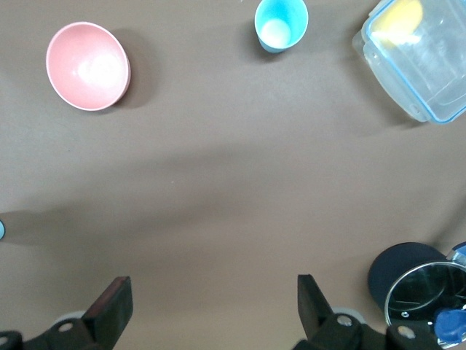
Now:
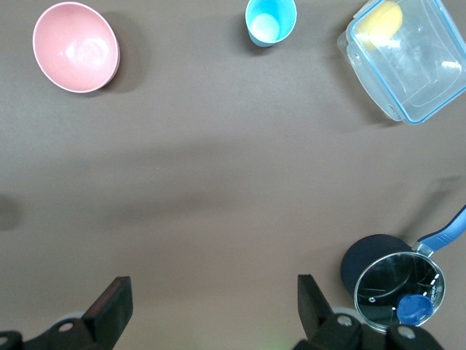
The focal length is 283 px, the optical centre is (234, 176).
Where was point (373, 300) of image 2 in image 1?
[407, 314]
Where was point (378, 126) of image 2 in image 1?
[402, 128]
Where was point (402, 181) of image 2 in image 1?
[431, 184]
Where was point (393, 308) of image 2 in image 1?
[429, 323]
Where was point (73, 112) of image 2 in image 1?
[87, 130]
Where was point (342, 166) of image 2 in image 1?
[364, 172]
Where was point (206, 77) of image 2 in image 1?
[217, 87]
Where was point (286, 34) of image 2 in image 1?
[298, 38]
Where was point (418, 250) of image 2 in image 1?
[454, 259]
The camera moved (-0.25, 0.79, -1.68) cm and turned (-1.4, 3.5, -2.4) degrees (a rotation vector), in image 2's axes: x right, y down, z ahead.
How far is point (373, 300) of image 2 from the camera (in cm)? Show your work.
Match in image 1: (407, 314)
Lens distortion: small
With the camera's turn undone = (407, 314) rotated by (1.4, -3.5, 2.4) degrees = (377, 308)
Shift in y = 308 - 300 = 8 px, too small to triangulate
Depth by eye ~ 58.1 cm
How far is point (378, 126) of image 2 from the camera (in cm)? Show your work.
Match in image 1: (402, 128)
Lens distortion: small
With the camera's turn undone = (402, 128) rotated by (1.4, -3.5, 2.4) degrees = (382, 129)
Shift in x = 382 - 378 = 4 px, too small to triangulate
Depth by eye ~ 53.8 cm
